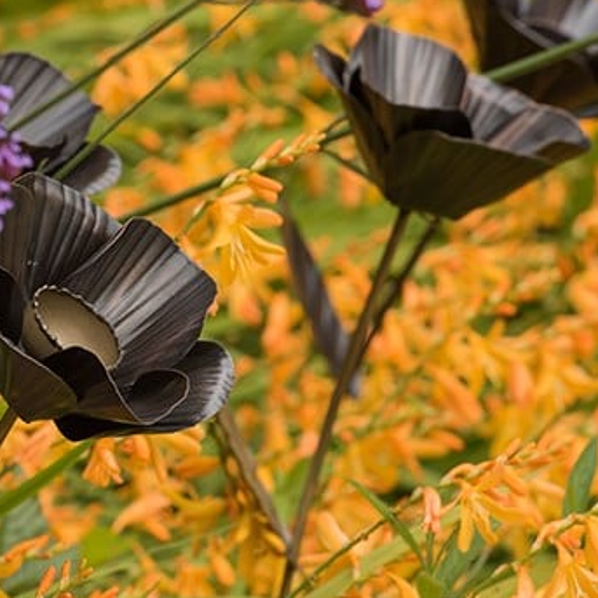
[request] will need to grip the thin flower stem at (342, 391), how wide is it
[reply] 0.5 cm
[request] How wide must the gripper open to fit around the metal poppy flower stake at (424, 166)?
[reply] 9.5 cm
